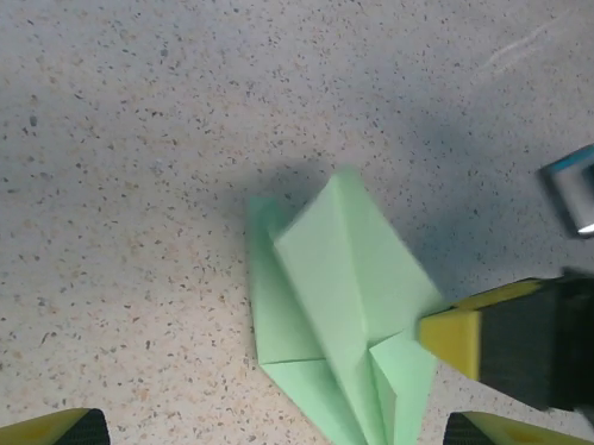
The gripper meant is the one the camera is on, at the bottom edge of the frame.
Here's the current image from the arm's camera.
Q1. Align with the paper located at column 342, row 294: left or right?
A1. Right.

Q2. Guess how far the paper is from the lens. Measure in millimeters.
A2. 248 mm.

